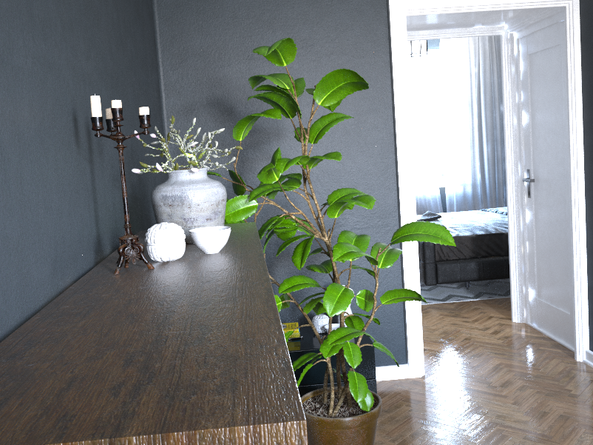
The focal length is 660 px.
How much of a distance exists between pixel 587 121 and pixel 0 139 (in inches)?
142

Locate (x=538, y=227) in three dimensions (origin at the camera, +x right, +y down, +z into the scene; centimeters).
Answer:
(174, 4, 476)

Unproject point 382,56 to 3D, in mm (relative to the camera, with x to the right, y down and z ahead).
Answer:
(508, -978, 3869)

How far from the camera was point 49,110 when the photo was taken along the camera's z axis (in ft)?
4.86

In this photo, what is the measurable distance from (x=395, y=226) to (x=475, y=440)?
133 centimetres

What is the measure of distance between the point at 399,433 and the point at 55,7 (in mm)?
2576

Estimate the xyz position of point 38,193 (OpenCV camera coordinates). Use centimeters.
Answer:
(-54, -6, 135)

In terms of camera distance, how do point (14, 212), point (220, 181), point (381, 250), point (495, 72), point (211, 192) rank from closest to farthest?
point (14, 212)
point (211, 192)
point (381, 250)
point (220, 181)
point (495, 72)

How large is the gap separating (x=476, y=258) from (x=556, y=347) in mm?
1600

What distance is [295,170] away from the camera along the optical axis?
389 cm

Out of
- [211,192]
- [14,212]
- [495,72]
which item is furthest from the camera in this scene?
[495,72]

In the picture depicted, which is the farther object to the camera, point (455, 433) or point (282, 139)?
point (282, 139)

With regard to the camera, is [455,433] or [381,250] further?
[455,433]

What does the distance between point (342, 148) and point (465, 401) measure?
1585 mm

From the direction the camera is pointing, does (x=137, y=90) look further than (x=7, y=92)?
Yes

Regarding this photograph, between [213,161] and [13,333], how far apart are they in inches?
111

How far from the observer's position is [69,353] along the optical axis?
956mm

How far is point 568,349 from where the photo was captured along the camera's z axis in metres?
4.40

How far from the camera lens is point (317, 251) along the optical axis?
9.85ft

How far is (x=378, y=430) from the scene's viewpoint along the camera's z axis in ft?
11.0

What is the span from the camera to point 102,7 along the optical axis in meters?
2.20

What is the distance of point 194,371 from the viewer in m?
0.84

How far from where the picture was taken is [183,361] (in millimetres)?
885
